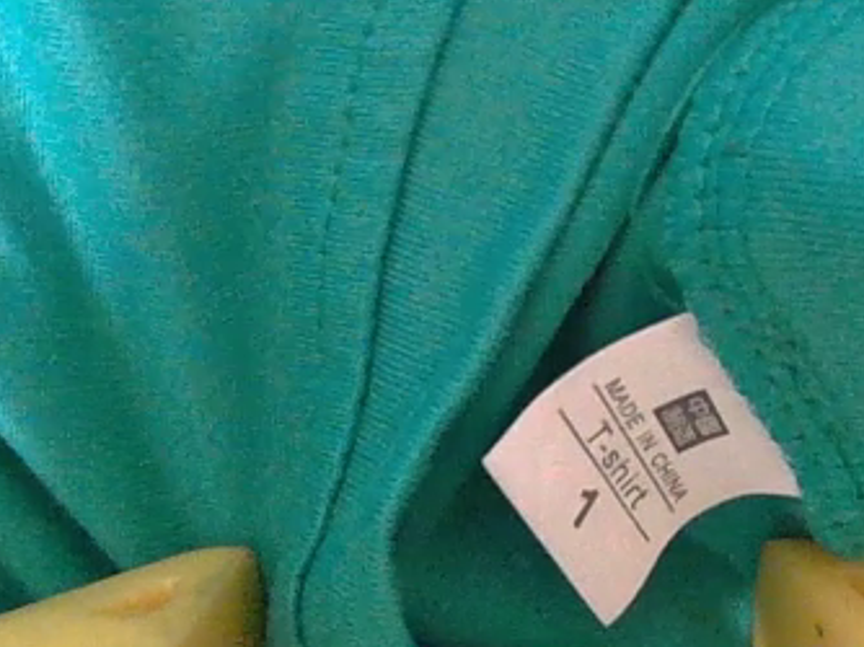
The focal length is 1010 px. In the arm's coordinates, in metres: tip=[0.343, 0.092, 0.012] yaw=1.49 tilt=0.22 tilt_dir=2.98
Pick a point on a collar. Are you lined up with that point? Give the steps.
Collar: at (829, 340)
Going straight down, the gripper lands at: (512, 593)
Gap right in the picture ≈ 0.024 m
Gap up in the picture ≈ 0.028 m
Picture right, in the arm's axes = (cos(yaw), sin(yaw)) = (cos(1.49), sin(1.49)) = (0.081, 0.997)
Picture up, in the arm's axes = (-sin(yaw), cos(yaw)) = (-0.997, 0.081)
Move = gap right · picture right + gap up · picture up = 0.024 · (0.081, 0.997) + 0.028 · (-0.997, 0.081) = (-0.026, 0.026) m
Target = tip + move = (0.343, 0.092) + (-0.026, 0.026) = (0.317, 0.118) m
Length of the move = √((-0.026)² + 0.026²) = 0.037 m
Lined up (within 0.02 m)? 0.037 ≥ 0.02, so no
